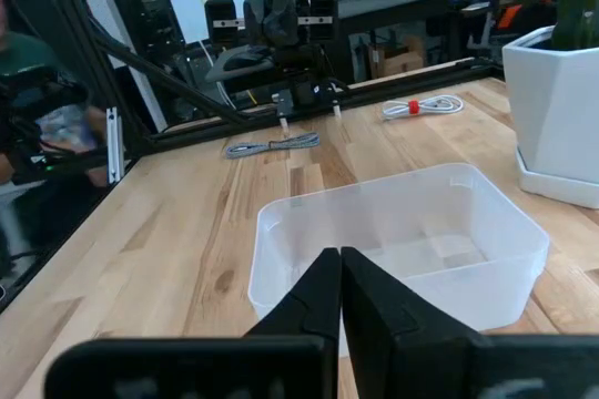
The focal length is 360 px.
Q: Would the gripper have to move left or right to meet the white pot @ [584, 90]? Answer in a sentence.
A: The side of the gripper that the white pot @ [584, 90] is on is the right.
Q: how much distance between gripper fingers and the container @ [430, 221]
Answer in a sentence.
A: Measured at the fingertips, my distance to the container @ [430, 221] is 10.3 inches.
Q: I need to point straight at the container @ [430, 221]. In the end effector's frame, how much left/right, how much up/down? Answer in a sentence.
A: It's 4.2 inches to the right and 3.4 inches down in the gripper's frame.
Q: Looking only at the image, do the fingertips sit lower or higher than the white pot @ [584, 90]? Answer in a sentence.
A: The fingertips are lower in the image.
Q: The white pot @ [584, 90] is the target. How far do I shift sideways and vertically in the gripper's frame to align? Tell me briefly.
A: Shift 8.1 inches to the right and 1.5 inches up.
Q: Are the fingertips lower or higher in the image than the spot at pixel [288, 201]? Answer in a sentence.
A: In the image, the fingertips appear lower than the spot at pixel [288, 201].
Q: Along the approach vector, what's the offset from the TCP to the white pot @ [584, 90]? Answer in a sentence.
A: For the fingertips to be even with the white pot @ [584, 90], the arm must advance 7.8 inches.
